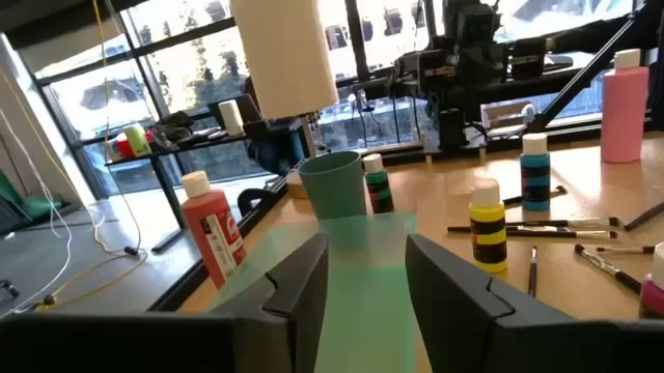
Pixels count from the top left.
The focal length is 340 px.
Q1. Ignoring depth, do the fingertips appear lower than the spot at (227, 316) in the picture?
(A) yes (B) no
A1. (B) no

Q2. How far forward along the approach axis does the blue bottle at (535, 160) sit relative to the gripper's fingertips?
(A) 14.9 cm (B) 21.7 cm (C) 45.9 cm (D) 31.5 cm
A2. (D) 31.5 cm

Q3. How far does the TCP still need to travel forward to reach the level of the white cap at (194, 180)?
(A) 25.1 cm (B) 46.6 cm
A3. (A) 25.1 cm

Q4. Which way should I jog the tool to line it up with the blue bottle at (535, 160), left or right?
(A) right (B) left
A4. (A) right

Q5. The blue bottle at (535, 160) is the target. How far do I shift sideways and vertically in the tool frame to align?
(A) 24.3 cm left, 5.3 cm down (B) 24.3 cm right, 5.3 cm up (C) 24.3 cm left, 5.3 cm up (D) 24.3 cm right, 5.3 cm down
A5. (D) 24.3 cm right, 5.3 cm down

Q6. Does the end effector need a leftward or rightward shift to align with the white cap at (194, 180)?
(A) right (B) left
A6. (B) left

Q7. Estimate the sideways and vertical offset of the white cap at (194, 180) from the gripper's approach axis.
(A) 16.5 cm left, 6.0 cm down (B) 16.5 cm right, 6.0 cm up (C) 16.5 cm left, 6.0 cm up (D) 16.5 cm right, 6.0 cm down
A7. (A) 16.5 cm left, 6.0 cm down

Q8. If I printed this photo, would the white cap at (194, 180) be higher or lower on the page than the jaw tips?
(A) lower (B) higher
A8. (B) higher

